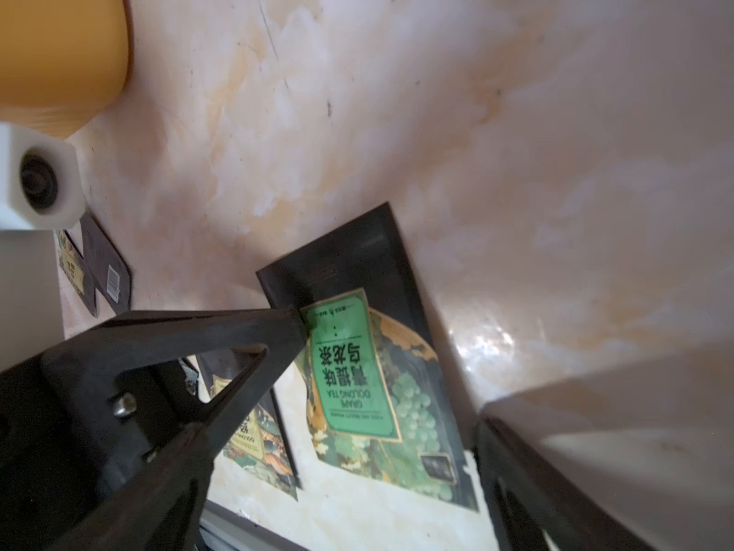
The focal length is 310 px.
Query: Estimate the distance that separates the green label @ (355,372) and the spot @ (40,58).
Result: around 17.8 cm
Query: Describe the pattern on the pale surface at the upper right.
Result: Marbled, with tan and orange-brown patches
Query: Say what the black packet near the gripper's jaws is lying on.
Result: The black packet is lying on a pale, marbled surface.
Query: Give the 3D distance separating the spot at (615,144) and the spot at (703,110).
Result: around 1.2 cm
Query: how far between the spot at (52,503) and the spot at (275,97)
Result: around 14.9 cm
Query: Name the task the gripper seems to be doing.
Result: Picking up a tea packet
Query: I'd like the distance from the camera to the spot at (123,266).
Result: around 24.0 cm
